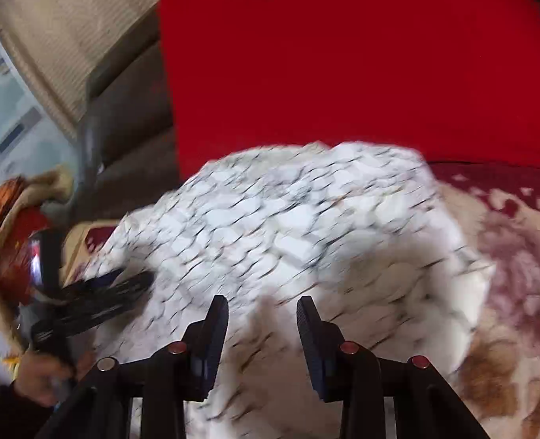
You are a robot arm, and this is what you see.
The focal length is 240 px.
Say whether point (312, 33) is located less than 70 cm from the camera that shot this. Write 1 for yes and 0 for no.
1
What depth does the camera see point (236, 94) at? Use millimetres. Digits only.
368
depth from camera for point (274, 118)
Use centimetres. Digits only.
35.6
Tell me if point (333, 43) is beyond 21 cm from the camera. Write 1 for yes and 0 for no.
1
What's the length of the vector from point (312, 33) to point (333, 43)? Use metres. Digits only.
0.038
